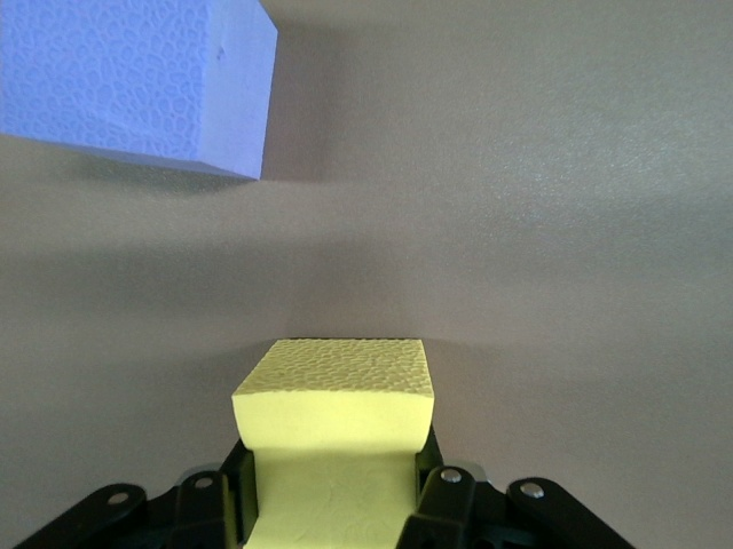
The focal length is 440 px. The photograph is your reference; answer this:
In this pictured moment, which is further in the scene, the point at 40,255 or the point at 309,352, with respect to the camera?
the point at 40,255

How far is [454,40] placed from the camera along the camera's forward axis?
172 mm

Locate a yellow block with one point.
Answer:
(335, 403)

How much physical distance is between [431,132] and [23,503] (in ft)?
0.824

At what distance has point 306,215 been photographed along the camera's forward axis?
0.184 m

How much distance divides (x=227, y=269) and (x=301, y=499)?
0.099m

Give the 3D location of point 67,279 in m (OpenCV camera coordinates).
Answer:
(-0.132, 0.001, 0.192)

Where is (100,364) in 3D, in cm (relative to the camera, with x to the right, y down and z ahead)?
(-12.0, 3.9, 19.6)

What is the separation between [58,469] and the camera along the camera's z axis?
203 mm

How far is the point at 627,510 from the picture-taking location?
0.629ft

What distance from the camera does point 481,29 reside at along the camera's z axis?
0.171 metres

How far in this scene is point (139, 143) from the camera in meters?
0.123

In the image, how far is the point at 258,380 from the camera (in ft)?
0.442

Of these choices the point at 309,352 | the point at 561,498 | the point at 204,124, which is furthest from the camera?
the point at 309,352

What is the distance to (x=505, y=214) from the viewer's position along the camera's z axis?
0.179m

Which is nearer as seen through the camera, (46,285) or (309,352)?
(309,352)

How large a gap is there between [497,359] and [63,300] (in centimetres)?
19.1

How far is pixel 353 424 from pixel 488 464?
9.7 centimetres
